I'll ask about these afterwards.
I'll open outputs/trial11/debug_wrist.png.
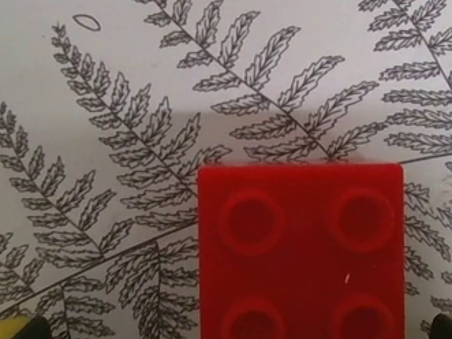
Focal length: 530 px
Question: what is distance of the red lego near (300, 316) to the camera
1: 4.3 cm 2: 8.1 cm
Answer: 2

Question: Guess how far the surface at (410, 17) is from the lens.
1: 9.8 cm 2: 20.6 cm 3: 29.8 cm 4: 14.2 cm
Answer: 1

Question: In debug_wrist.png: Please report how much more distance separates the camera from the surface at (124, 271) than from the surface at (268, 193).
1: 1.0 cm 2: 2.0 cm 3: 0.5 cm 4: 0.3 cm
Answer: 2

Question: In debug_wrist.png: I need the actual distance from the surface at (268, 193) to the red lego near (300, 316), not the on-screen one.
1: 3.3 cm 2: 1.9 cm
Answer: 2

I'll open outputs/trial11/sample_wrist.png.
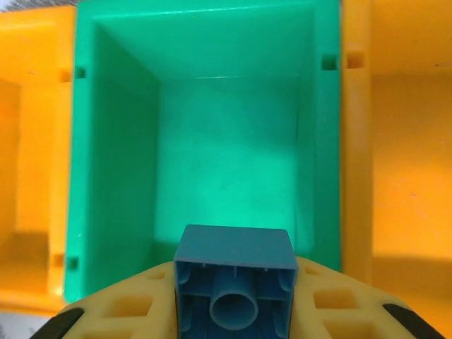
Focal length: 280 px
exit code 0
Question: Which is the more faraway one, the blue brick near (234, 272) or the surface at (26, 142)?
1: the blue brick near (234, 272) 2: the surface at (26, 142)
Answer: 2

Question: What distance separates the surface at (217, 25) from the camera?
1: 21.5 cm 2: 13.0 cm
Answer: 2

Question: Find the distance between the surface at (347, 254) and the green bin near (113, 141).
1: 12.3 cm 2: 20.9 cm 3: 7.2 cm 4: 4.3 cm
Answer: 1

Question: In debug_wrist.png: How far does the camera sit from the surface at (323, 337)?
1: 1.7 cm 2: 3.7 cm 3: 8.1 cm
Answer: 3

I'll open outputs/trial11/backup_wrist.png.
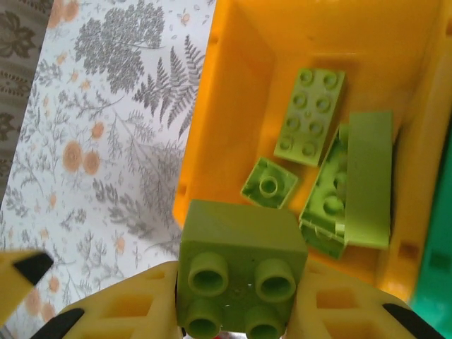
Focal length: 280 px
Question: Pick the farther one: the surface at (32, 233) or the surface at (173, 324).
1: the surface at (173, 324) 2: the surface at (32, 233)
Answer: 2

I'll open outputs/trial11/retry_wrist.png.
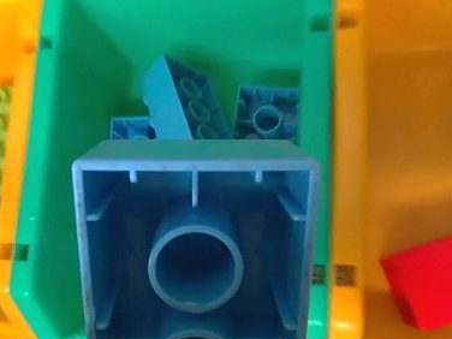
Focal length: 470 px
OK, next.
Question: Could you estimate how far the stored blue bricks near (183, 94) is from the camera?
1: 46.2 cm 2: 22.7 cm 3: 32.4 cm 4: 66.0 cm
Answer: 2

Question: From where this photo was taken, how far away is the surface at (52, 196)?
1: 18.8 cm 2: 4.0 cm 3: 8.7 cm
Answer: 1

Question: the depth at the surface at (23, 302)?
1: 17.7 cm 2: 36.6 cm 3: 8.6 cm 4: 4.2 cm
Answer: 1

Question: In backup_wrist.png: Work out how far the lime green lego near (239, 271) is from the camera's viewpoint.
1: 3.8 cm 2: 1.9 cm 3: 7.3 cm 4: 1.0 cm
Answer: 3

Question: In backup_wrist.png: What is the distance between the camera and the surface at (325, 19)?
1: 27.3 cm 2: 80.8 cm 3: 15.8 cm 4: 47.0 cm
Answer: 3

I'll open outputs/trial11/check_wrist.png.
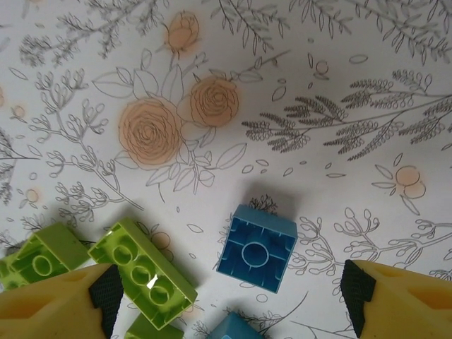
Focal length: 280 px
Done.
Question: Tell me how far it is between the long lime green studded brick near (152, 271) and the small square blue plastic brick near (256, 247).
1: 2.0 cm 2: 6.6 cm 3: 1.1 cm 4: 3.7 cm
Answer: 2

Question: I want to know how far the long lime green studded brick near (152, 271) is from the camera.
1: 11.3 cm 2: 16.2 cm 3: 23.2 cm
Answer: 2

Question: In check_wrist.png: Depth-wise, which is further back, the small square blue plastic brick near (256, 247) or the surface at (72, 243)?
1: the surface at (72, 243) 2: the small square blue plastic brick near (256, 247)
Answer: 1

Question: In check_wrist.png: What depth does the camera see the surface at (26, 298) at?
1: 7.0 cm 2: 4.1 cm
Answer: 1

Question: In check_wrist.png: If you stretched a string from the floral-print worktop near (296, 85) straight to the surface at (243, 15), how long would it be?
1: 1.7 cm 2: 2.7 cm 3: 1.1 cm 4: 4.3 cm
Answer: 4

